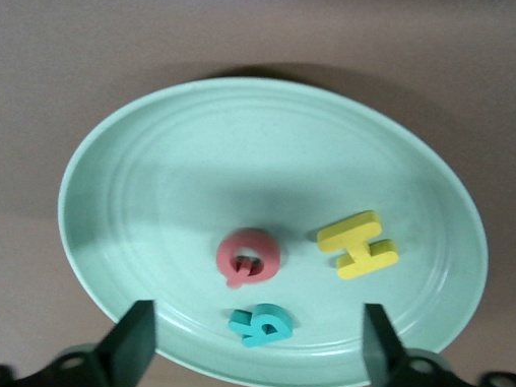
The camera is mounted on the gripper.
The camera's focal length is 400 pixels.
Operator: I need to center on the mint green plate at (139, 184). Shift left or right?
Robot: left
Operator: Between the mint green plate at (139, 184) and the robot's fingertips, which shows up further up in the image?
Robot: the mint green plate at (139, 184)
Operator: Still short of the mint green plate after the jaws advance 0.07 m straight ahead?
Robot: no
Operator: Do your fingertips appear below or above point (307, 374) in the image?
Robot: above
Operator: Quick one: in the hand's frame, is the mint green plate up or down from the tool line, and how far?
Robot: up 0.056 m
